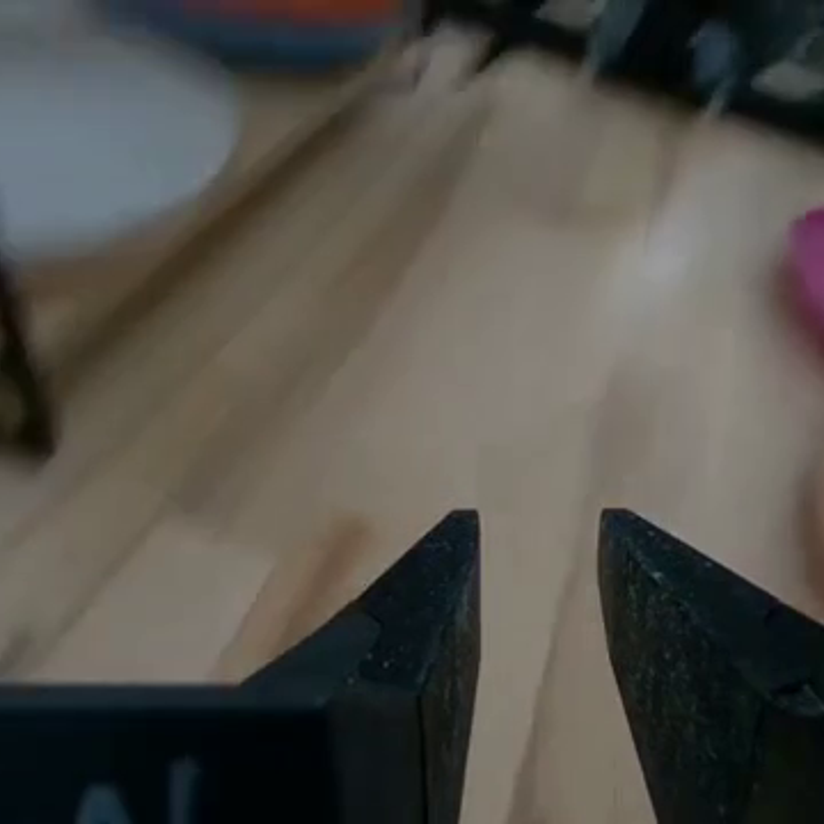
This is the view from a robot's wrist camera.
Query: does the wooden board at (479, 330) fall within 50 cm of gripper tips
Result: yes
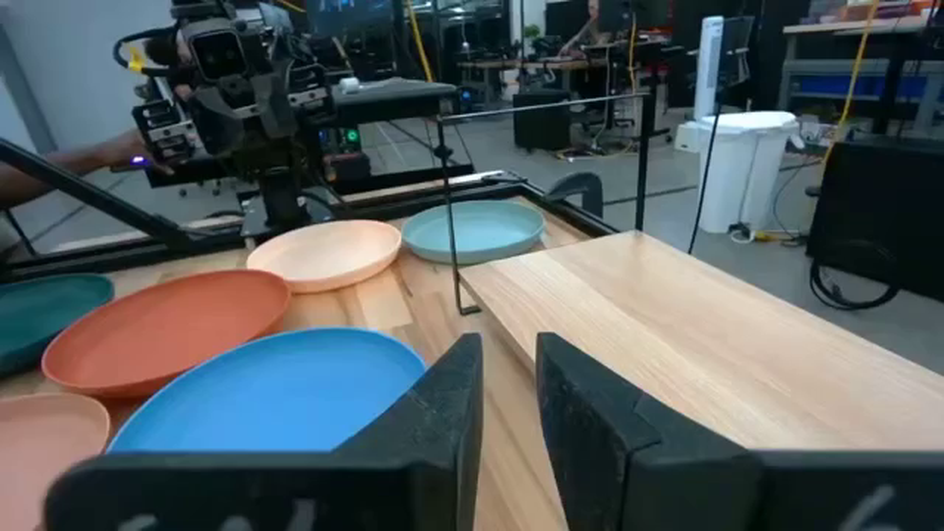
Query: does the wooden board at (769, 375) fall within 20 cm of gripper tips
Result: no
